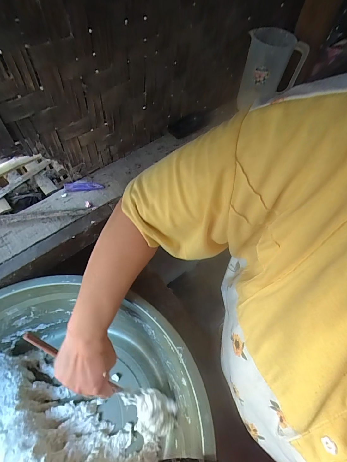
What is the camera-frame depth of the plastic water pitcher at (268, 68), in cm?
68.1
